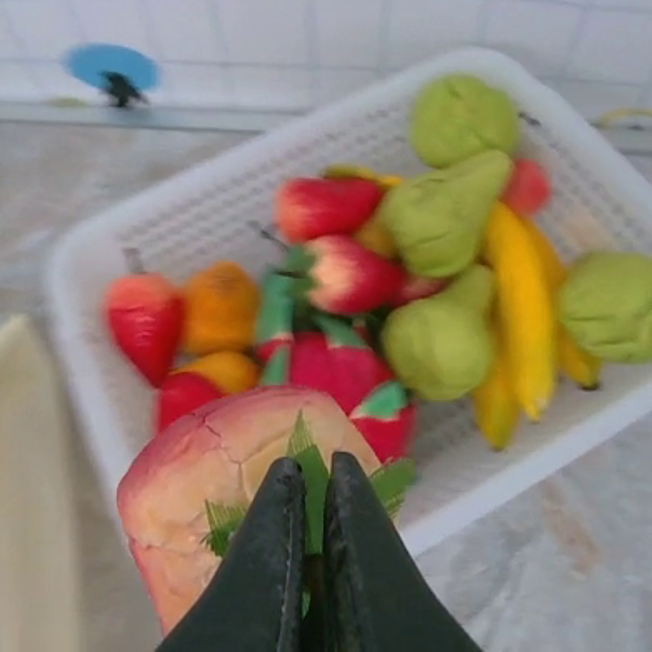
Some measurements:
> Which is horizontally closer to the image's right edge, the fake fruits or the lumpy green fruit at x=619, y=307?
the lumpy green fruit
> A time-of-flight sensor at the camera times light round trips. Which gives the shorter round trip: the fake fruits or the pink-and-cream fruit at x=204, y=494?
the pink-and-cream fruit
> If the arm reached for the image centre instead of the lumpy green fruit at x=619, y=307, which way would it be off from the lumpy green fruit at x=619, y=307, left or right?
left
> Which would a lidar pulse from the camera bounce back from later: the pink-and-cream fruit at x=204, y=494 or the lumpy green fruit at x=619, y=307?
the lumpy green fruit
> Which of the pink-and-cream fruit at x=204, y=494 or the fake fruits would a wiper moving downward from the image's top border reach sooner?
the fake fruits
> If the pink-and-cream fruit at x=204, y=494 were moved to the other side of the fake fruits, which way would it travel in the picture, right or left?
right
